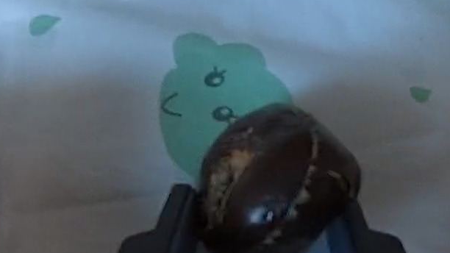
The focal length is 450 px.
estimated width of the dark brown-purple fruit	4.1 cm
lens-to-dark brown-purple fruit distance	9.6 cm
